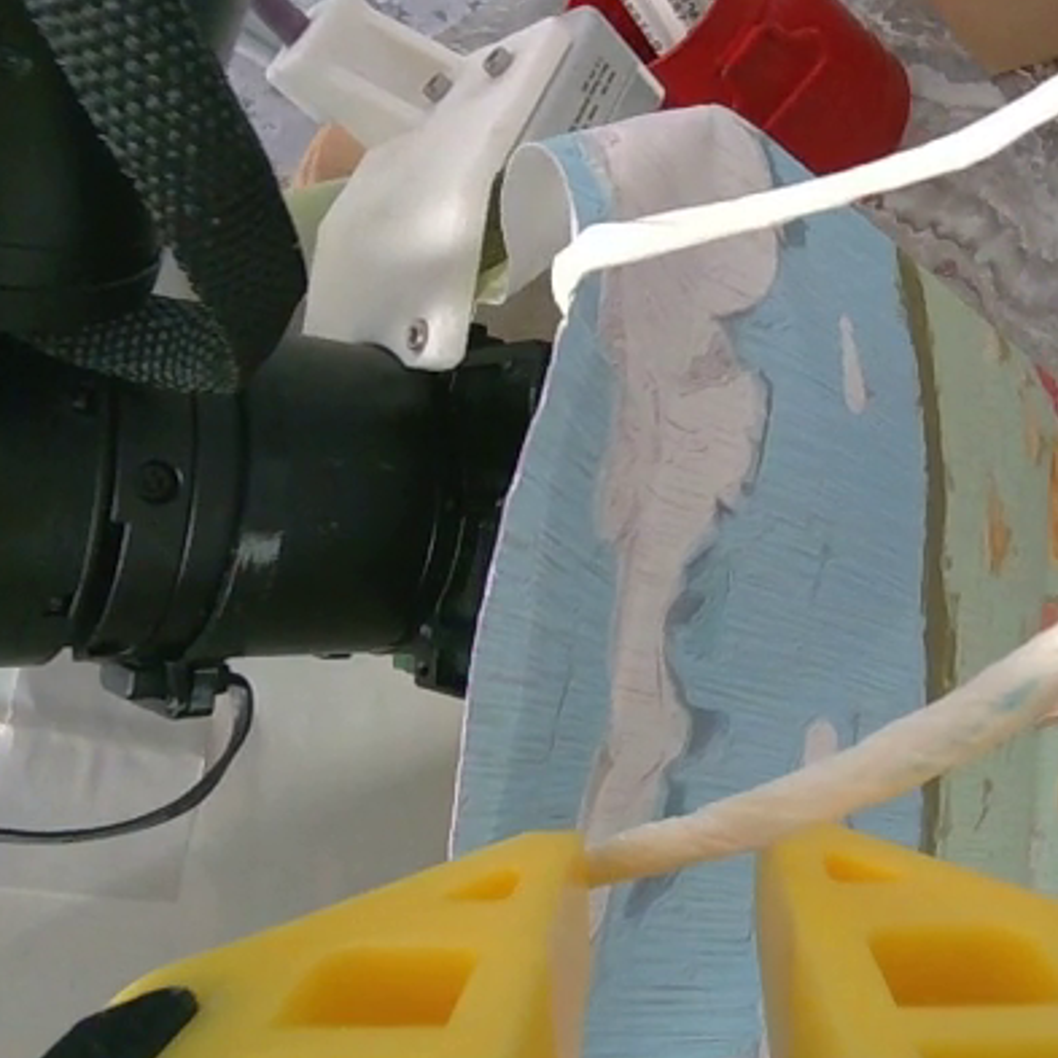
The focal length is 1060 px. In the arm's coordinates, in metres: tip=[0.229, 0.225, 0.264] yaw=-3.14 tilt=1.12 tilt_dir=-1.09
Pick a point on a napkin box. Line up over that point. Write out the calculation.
Napkin box: at (1051, 4)
Spot straight below the gripper: (676, 873)
Offset right in the picture ~ -0.002 m
Offset up in the picture ~ 0.303 m
Picture right, in the arm's axes = (cos(yaw), sin(yaw)) = (cos(-3.14), sin(-3.14)) = (-1.000, -0.002)
Picture up, in the arm's axes = (-sin(yaw), cos(yaw)) = (0.002, -1.000)
Move = offset right * picture right + offset up * picture up = -0.002 * (-1.000, -0.002) + 0.303 * (0.002, -1.000) = (0.003, -0.303) m
Target = tip + move = (0.229, 0.225) + (0.003, -0.303) = (0.232, -0.078) m
Distance to move = sqrt(0.003**2 + (-0.303)**2) = 0.303 m
Lined up to begin with (within 0.02 m)? 0.303 >= 0.02, so no
